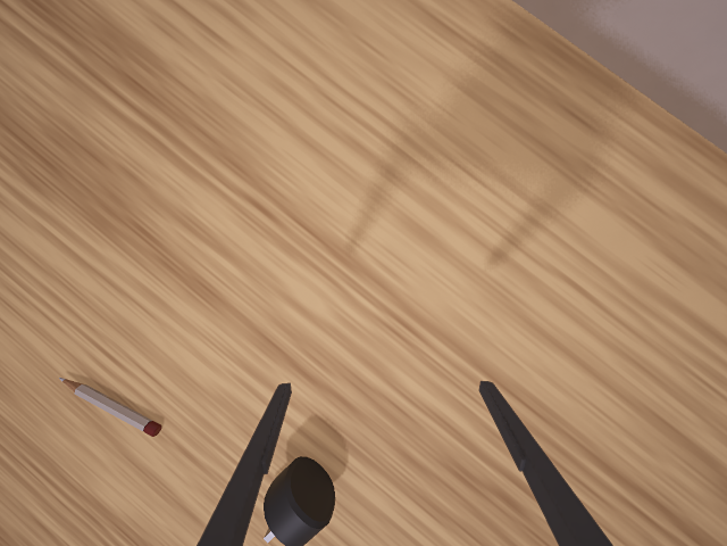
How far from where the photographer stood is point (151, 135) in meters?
0.22

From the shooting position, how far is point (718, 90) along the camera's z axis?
0.31m

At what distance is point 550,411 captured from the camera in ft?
0.66

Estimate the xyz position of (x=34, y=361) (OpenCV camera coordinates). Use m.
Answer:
(-0.278, 0.074, 0.254)

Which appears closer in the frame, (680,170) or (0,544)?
(680,170)

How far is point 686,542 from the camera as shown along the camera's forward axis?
195 mm

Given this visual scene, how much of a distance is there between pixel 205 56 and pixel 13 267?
235 mm

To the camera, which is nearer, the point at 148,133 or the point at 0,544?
the point at 148,133

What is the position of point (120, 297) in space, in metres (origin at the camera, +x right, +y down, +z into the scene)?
(-0.191, 0.019, 0.237)

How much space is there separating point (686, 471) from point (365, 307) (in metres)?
0.23

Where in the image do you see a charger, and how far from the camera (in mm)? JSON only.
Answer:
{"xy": [299, 503], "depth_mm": 187}

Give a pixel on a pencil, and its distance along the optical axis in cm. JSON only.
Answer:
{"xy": [114, 407], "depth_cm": 23.8}

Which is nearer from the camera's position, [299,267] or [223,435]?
[299,267]

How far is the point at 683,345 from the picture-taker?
0.608 feet

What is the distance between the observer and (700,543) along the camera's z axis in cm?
19.4

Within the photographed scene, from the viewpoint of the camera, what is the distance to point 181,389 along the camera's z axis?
0.777 ft

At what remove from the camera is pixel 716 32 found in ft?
0.90

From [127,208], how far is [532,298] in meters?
0.30

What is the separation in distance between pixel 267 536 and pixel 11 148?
0.35 metres
